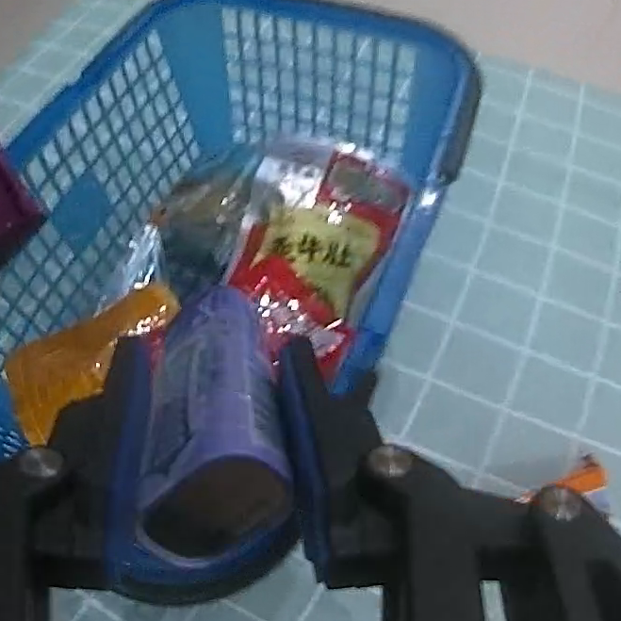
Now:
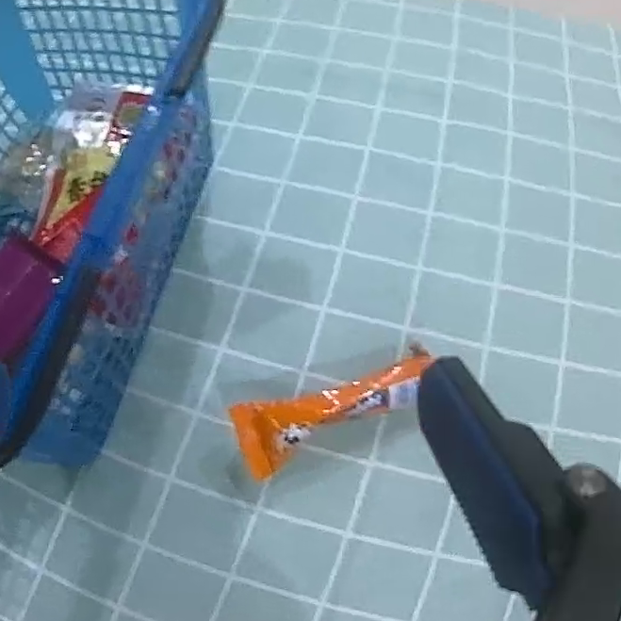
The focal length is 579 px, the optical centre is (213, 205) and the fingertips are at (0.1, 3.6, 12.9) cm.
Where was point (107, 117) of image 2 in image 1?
[317, 175]
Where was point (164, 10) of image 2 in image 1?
[398, 71]
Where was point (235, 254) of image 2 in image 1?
[421, 341]
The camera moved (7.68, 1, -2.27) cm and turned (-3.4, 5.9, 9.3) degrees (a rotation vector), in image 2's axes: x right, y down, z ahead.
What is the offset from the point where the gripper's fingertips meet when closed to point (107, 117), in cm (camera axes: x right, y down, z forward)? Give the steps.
Match in image 1: (317, 175)
Lens distortion: small
With the camera's turn undone = (317, 175) rotated by (3.4, -5.9, -9.3) degrees = (248, 130)
Parallax in x = 248 - 107 = 141 px
Pixels from centre = 248 - 213 = 35 px
Depth = (focal length × move right - pixels from centre × move ahead) / parallax = (579 × 7.68 - 35 × (-2.27)) / 141 = (4446.72 - (-79.45)) / 141 = 4526.17 / 141 = 32.1 cm
Right of the camera ≈ -6.0 cm
Down from the camera ≈ -5.0 cm
From the fingertips = (right, down, depth) - fingertips = (-6.0, -5.0, 32.1) - (0.1, 3.6, 12.9) = (-6.1, -8.6, 19.2) cm
Between the fingers? no
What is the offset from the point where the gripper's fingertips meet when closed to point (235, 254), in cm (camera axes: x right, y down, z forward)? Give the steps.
Match in image 1: (421, 341)
Lens distortion: too large to triangulate
Estimated depth ≈ 32.6 cm
Right of the camera = (x - centre x) × depth / focal length = (235 - 213) × 32.6 / 579 = 1.2 cm
Down from the camera = (y - centre y) × depth / focal length = (254 - 205) × 32.6 / 579 = 2.8 cm
From the fingertips = (right, down, depth) - fingertips = (1.2, 2.8, 32.6) - (0.1, 3.6, 12.9) = (1.1, -0.8, 19.7) cm
Between the fingers? no
